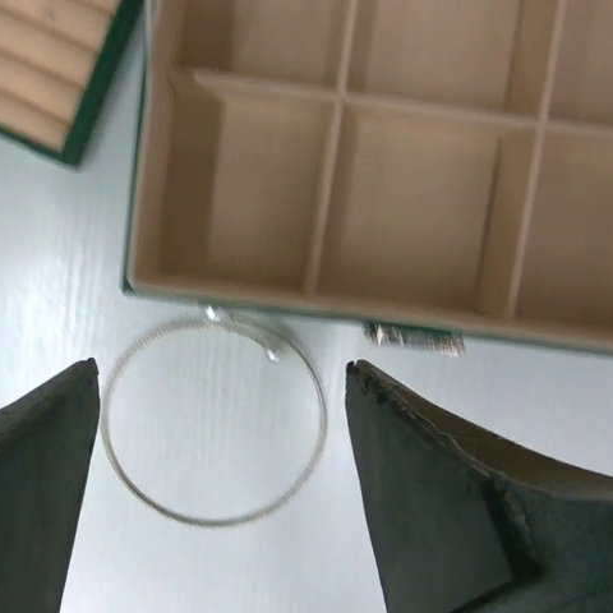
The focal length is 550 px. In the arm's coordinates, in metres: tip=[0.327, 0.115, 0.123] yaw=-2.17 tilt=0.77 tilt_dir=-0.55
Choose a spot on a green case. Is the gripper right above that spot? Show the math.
Green case: at (87, 111)
Where the gripper would land: (232, 315)
Gap right in the picture ≈ -0.063 m
Gap up in the picture ≈ 0.091 m
Picture right, in the arm's axes = (cos(yaw), sin(yaw)) = (cos(-2.17), sin(-2.17)) = (-0.564, -0.826)
Picture up, in the arm's axes = (-sin(yaw), cos(yaw)) = (0.826, -0.564)
Move = gap right * picture right + gap up * picture up = -0.063 * (-0.564, -0.826) + 0.091 * (0.826, -0.564) = (0.111, 0.001) m
Goal = tip + move = (0.327, 0.115) + (0.111, 0.001) = (0.438, 0.116) m
Length of the move = sqrt(0.111^2 + 0.001^2) = 0.111 m
Lined up (within 0.02 m)? 0.111 >= 0.02, so no
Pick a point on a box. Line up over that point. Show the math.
Box: at (470, 166)
Where the gripper would land: (232, 315)
Gap right in the picture ≈ 0.108 m
Gap up in the picture ≈ 0.070 m
Picture right, in the arm's axes = (cos(yaw), sin(yaw)) = (cos(-2.17), sin(-2.17)) = (-0.564, -0.826)
Picture up, in the arm's axes = (-sin(yaw), cos(yaw)) = (0.826, -0.564)
Move = gap right * picture right + gap up * picture up = 0.108 * (-0.564, -0.826) + 0.070 * (0.826, -0.564) = (-0.003, -0.129) m
Goal = tip + move = (0.327, 0.115) + (-0.003, -0.129) = (0.324, -0.014) m
Length of the move = sqrt((-0.003)^2 + (-0.129)^2) = 0.129 m
Lined up before moving (within 0.02 m)? 0.129 >= 0.02, so no
